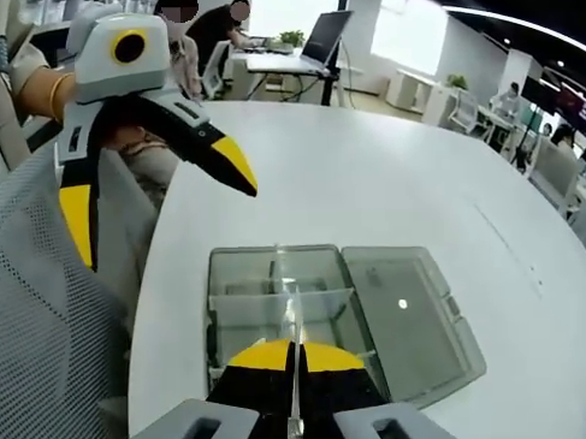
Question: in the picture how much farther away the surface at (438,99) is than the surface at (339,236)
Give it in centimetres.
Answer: 264.4cm.

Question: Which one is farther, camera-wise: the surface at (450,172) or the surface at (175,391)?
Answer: The surface at (450,172).

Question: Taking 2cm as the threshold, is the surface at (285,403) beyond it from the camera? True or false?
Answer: True.

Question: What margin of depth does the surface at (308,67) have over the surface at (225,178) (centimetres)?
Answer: 55.8cm.

